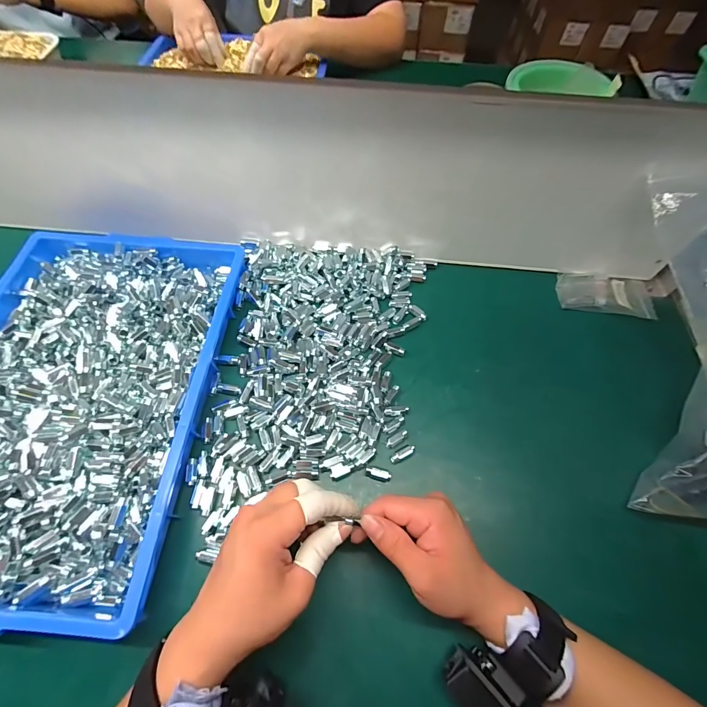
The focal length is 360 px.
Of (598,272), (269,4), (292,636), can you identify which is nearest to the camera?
(292,636)

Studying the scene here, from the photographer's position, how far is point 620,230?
1.528ft

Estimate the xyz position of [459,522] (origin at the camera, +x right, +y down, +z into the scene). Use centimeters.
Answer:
(8.8, 14.0, 29.9)

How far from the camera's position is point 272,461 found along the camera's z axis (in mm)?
385

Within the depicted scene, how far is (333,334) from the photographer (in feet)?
1.485

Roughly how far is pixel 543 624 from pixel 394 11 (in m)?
1.059

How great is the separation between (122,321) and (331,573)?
372mm

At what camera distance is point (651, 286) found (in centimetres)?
51.8

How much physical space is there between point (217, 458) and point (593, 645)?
365mm

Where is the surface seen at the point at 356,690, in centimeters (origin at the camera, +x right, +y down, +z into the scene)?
(0.3, 28.7, 30.8)

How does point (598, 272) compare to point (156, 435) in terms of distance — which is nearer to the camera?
point (156, 435)

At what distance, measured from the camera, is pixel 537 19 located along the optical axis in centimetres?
176.6

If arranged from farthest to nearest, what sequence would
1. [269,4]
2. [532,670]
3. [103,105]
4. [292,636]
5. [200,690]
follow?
[269,4], [103,105], [292,636], [532,670], [200,690]

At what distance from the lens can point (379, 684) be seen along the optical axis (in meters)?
0.309

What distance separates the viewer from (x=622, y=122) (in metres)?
0.329

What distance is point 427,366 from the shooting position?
0.448m

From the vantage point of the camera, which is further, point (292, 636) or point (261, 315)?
point (261, 315)

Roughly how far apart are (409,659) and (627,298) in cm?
50.9

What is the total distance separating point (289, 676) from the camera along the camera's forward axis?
0.313m

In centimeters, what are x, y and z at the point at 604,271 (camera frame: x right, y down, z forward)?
(36.2, -11.9, 52.0)

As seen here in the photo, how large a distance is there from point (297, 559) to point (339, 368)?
0.712 ft

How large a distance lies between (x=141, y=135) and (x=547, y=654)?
69.3 centimetres

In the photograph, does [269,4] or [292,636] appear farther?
[269,4]
